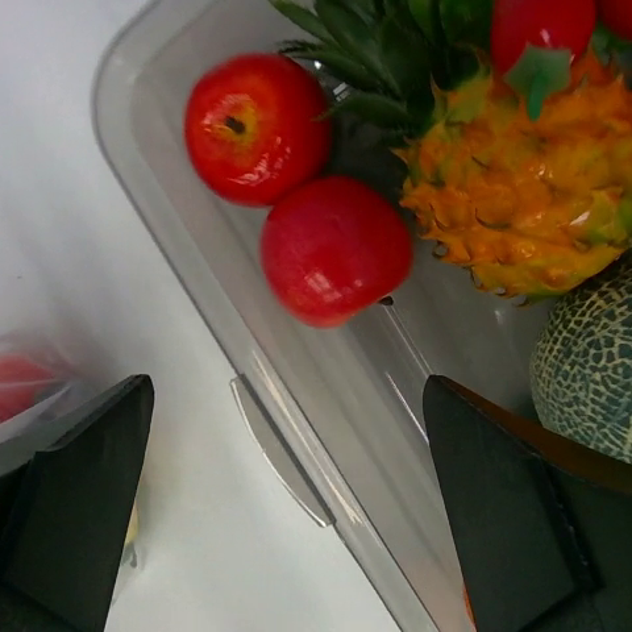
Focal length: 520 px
If someone accidentally deleted half the image and the netted melon survived, which half went, right or left?
=> Left.
After trading the spots of the red round fruit @ (256, 128) and the netted melon, which way would the netted melon have moved in the picture, left or right?
=> Left.
If you convert top-origin pixel y to y-up coordinates using y' = height - y, which has the smaller y', the red round fruit @ (256, 128) or the netted melon?
=> The netted melon.
